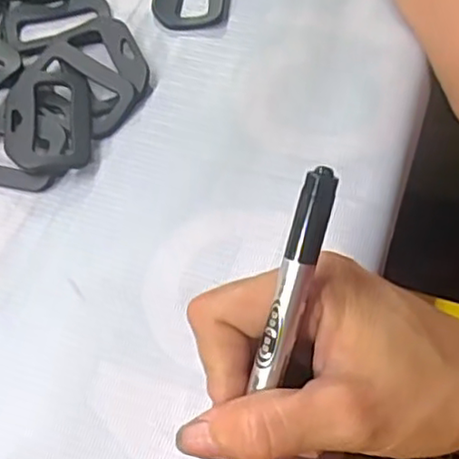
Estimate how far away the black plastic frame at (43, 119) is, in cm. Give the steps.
Edge pixels: (59, 63), (59, 175)
Real span ≈ 5.7 cm
Span in pixels = 175 − 63 = 112 px
Focal length ≈ 650 px
Distance from the camera = focal length × real span ÷ span in pixels = 650 × 5.7 ÷ 112 = 33.1 cm
